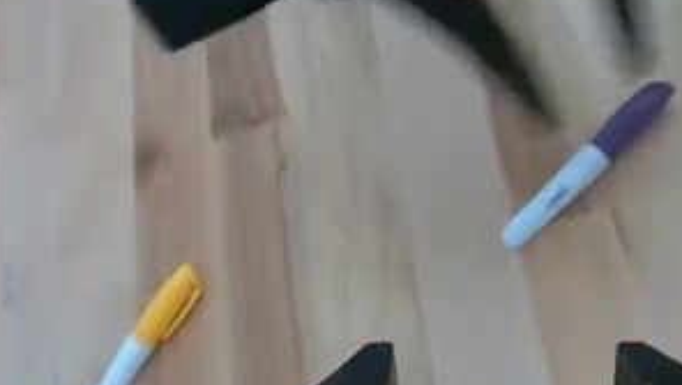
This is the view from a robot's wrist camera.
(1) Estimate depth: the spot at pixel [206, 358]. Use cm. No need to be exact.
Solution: 33 cm
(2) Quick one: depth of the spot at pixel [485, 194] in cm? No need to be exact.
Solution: 30 cm
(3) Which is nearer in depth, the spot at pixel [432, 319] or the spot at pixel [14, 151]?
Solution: the spot at pixel [432, 319]
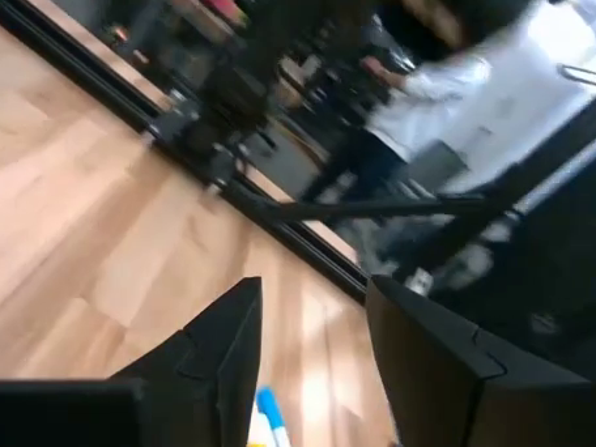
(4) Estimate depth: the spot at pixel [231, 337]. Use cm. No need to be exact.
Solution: 7 cm
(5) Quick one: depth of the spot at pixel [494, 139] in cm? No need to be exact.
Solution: 411 cm
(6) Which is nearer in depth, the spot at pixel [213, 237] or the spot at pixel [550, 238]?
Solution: the spot at pixel [213, 237]
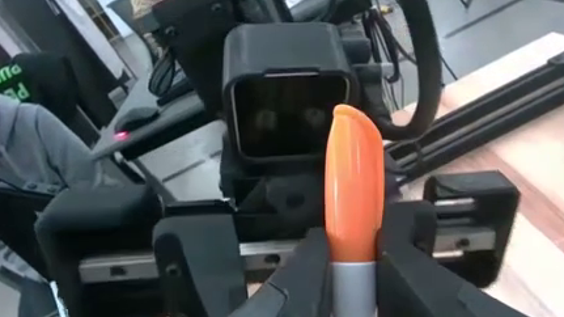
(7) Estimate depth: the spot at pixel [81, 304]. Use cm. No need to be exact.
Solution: 17 cm
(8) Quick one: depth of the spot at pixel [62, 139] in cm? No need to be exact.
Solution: 119 cm
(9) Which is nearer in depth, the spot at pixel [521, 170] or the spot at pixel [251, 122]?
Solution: the spot at pixel [251, 122]
